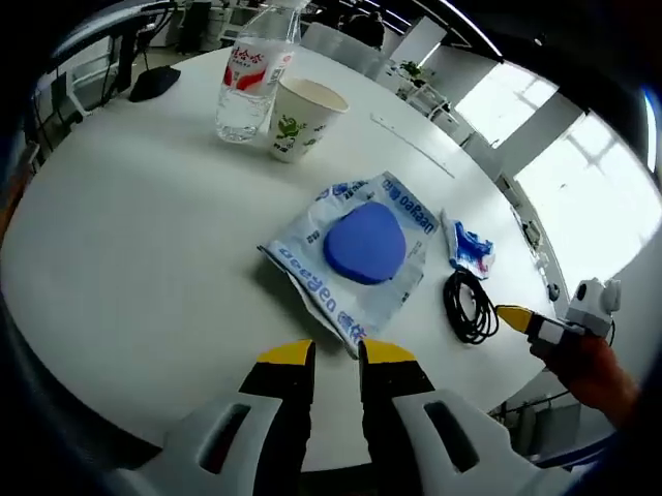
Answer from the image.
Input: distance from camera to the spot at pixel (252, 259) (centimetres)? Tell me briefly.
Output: 15.1 cm, roughly.
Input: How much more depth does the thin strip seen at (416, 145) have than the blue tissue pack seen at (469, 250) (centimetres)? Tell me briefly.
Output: Estimated 16.9 cm.
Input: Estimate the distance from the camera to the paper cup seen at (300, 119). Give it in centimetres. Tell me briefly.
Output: About 17.1 cm.
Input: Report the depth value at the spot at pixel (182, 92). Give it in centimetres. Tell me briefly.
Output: Looks like 19.4 cm.
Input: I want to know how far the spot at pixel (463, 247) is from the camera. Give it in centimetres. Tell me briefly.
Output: Estimated at 31.8 cm.
